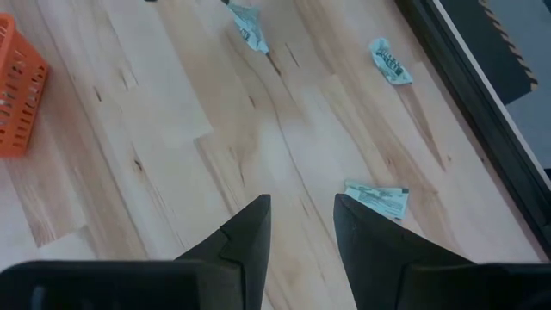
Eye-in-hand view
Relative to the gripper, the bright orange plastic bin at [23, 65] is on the left.
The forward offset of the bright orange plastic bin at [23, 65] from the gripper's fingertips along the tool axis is 5.4 in.
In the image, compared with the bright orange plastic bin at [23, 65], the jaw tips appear lower.
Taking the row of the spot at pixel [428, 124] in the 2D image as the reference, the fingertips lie below it.
